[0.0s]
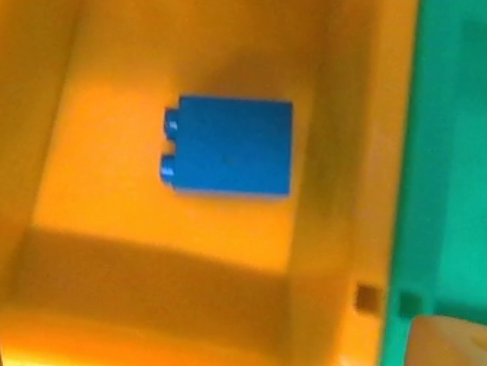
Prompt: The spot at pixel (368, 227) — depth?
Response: About 14.6cm

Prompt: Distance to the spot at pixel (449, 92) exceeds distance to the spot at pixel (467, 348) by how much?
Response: About 6.8cm

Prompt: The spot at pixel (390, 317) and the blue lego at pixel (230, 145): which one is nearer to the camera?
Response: The spot at pixel (390, 317)

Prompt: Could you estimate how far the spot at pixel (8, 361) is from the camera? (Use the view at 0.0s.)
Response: About 16.6cm

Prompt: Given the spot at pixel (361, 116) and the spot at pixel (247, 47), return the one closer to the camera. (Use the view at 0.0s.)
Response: The spot at pixel (361, 116)

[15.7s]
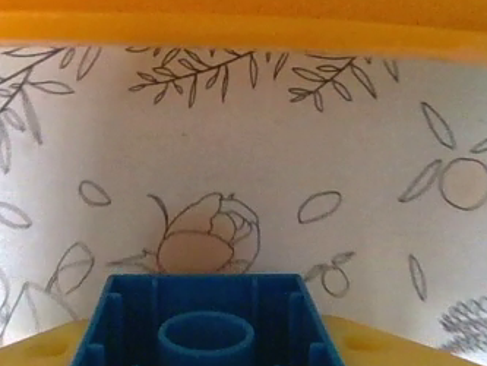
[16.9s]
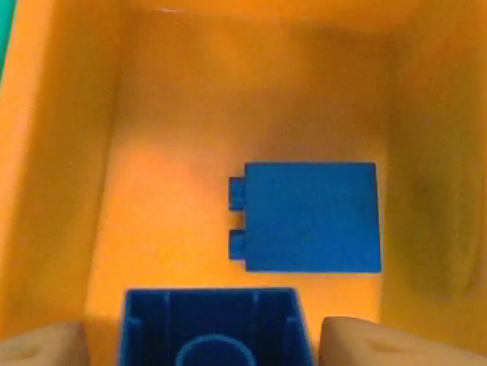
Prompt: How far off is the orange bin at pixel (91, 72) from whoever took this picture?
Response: About 16.3cm

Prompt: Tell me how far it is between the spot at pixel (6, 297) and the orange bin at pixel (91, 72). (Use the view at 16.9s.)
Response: About 7.0cm

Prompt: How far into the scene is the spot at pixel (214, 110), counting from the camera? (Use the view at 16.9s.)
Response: About 20.3cm

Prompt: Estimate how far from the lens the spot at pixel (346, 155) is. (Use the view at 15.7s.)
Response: About 10.1cm

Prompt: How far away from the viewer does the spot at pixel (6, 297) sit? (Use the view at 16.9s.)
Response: About 12.3cm

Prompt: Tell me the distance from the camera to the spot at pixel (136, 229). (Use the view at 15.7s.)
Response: About 10.2cm

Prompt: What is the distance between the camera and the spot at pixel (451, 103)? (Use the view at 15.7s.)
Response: About 10.0cm

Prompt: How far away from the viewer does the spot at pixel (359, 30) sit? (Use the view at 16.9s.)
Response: About 20.5cm

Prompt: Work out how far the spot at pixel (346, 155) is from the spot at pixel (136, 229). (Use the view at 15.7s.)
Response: About 3.9cm

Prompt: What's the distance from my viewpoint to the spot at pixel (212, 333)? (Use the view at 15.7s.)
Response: About 8.9cm

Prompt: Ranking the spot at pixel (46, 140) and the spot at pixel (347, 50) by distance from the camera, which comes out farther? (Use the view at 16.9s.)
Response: The spot at pixel (347, 50)

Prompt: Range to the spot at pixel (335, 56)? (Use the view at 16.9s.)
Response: About 20.8cm

